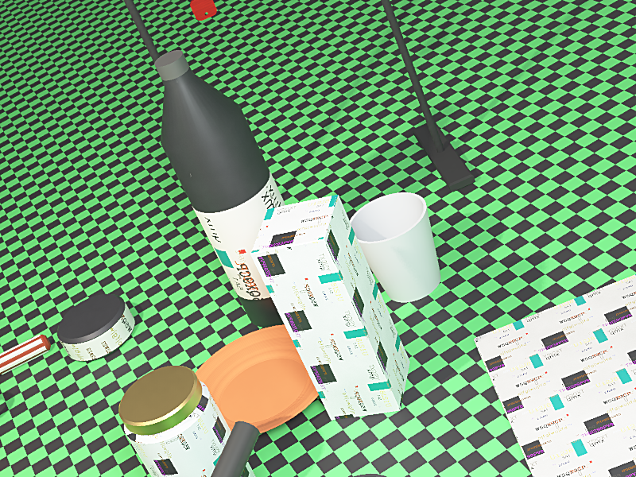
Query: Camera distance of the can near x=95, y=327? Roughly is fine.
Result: About 5 ft from the camera.
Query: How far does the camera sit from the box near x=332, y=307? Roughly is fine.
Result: 4 ft from the camera.
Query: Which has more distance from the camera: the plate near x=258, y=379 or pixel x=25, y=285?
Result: The more distant is pixel x=25, y=285.
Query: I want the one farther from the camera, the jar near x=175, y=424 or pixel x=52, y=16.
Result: Pixel x=52, y=16 sits farther back.
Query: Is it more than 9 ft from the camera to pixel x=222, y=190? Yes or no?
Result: No
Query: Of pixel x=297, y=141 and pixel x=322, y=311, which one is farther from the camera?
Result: Pixel x=297, y=141 is more distant.
